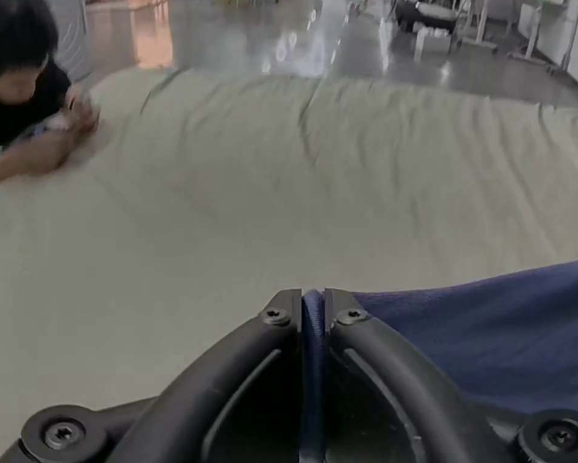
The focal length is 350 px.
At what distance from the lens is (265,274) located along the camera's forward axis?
43.1 centimetres

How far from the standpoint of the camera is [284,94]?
32.06 inches

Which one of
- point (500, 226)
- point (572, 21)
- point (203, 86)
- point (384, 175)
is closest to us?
point (500, 226)

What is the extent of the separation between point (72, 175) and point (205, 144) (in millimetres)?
263

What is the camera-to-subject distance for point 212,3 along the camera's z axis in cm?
462.9

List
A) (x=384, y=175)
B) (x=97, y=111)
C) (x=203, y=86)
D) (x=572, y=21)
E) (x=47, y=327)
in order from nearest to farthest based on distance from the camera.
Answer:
(x=47, y=327)
(x=384, y=175)
(x=97, y=111)
(x=203, y=86)
(x=572, y=21)

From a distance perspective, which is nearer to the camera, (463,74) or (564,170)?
(564,170)

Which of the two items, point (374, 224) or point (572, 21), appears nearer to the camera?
point (374, 224)

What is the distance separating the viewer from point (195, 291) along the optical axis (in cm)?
41.0

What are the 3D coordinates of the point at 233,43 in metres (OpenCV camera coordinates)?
(-0.585, -1.846, 3.078)

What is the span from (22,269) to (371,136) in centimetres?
65.6

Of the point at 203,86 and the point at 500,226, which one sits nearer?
the point at 500,226

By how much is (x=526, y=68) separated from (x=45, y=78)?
3.819 m

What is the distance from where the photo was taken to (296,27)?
3.474 m

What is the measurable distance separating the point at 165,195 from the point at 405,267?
37.2 centimetres

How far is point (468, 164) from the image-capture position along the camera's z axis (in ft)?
1.964

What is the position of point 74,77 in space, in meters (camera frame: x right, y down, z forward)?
(-1.580, -0.997, 2.027)

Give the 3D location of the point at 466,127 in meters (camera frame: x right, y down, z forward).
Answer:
(0.413, -0.223, 0.707)

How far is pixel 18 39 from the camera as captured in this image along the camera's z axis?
0.434 m

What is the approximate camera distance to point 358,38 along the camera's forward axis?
3.181m

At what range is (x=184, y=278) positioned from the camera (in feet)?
1.386

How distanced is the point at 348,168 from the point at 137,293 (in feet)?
1.285

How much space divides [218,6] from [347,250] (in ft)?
17.547
